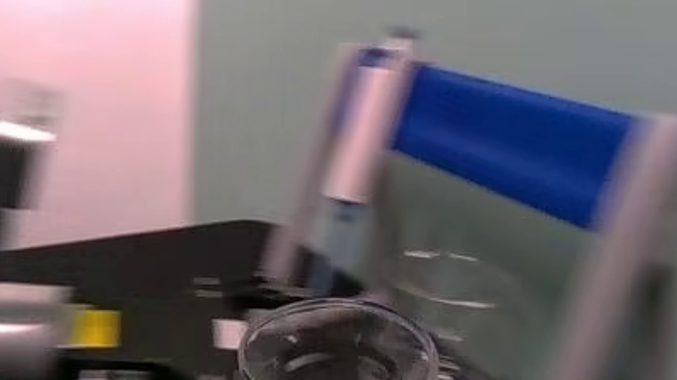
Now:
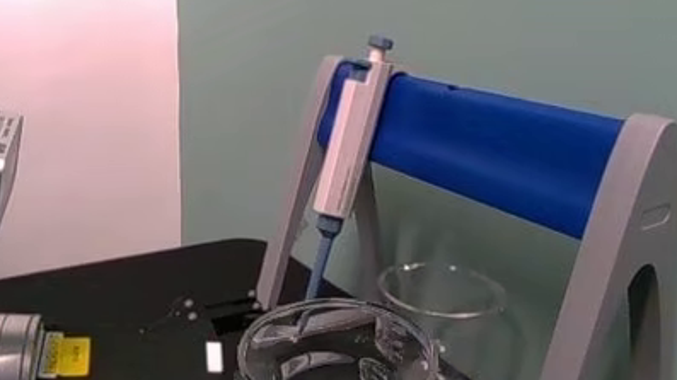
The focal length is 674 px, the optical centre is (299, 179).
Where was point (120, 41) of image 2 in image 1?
[137, 17]
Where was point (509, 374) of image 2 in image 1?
[515, 363]
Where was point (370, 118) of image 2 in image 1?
[390, 105]
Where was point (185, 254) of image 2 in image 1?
[200, 232]
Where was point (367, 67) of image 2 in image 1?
[384, 55]
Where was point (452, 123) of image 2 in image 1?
[472, 114]
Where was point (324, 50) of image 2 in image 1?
[341, 36]
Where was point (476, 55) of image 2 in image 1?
[497, 46]
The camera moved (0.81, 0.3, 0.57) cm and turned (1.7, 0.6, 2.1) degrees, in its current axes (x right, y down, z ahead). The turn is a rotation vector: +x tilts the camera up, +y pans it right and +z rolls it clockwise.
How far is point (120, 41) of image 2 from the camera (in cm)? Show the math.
Same point in image 1: (137, 17)
Lens distortion: small
With the camera's turn undone = (137, 17) rotated by (-1.7, -0.6, -2.1) degrees = (125, 44)
Shift in x = 125 − 120 = 5 px, too small to triangulate
Depth by eye ≈ 101.6 cm
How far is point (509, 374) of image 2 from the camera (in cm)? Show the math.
Same point in image 1: (515, 363)
Lens distortion: small
With the camera's turn undone = (515, 363) rotated by (-1.7, -0.6, -2.1) degrees = (516, 376)
Shift in x = 516 − 509 = 7 px, too small to triangulate
Depth by eye ≈ 56.7 cm
